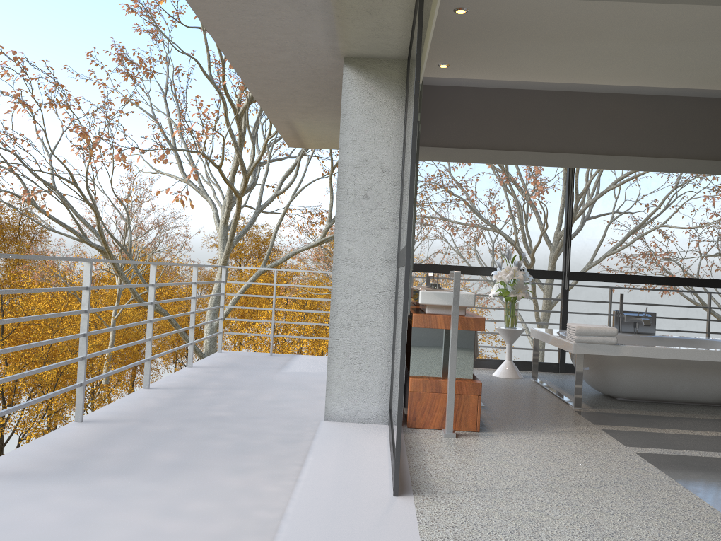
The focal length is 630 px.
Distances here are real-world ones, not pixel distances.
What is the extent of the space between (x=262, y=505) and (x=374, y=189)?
6.94ft

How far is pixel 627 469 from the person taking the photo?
3261 millimetres

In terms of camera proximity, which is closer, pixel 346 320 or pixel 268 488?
pixel 268 488

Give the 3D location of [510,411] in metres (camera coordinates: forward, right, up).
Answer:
(4.55, 1.08, -1.02)

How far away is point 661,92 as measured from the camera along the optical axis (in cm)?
654

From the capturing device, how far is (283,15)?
3.38m

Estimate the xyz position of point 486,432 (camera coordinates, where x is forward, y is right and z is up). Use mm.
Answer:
(3900, 782, -1004)

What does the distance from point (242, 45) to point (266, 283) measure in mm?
3331

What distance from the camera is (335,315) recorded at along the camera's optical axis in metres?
3.97

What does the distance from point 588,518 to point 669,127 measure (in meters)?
5.33

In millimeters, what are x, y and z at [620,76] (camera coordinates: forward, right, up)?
(5474, 2281, 1696)

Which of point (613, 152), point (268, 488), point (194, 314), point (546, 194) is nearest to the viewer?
point (268, 488)

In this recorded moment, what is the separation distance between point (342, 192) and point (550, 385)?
3092mm

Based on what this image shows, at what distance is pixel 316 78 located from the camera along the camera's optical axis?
14.6 ft

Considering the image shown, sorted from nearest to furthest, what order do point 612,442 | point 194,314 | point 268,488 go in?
point 268,488 < point 612,442 < point 194,314

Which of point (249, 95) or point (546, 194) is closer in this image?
point (546, 194)

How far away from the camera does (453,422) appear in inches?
153

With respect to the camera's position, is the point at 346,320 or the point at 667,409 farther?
the point at 667,409

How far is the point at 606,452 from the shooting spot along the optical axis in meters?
3.59

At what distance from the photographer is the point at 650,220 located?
19.0 m

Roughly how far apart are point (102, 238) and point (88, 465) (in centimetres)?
1237

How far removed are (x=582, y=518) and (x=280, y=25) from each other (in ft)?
9.54

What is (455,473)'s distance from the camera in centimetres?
305
